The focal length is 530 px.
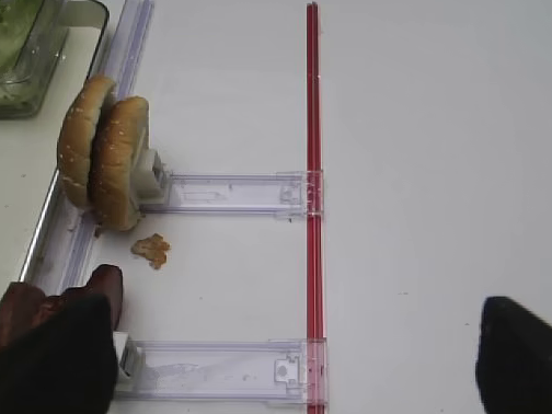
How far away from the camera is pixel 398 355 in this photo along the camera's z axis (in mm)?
323

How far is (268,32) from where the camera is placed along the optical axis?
1.558 ft

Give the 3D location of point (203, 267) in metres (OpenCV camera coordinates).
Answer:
(-0.048, 0.040, 0.358)

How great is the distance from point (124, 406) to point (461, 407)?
19.3 cm

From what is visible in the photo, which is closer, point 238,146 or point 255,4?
point 238,146

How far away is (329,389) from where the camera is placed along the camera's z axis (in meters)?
0.32

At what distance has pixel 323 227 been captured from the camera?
0.37 metres

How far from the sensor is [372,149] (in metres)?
0.40

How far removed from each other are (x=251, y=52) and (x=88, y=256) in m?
0.22

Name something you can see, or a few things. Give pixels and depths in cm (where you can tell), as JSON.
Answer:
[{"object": "crumb", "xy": [149, 251], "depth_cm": 36.2}, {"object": "patties", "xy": [55, 298]}]

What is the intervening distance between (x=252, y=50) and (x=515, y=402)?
1.333 ft

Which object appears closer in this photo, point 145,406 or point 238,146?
point 145,406

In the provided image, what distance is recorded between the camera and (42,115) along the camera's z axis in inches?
16.91

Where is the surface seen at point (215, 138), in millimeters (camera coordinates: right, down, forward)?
(-47, -53, 412)

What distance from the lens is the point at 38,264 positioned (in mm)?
354

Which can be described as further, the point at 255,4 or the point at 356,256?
the point at 255,4

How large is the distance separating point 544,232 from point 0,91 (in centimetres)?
40.0

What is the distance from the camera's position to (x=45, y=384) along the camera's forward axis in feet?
0.31
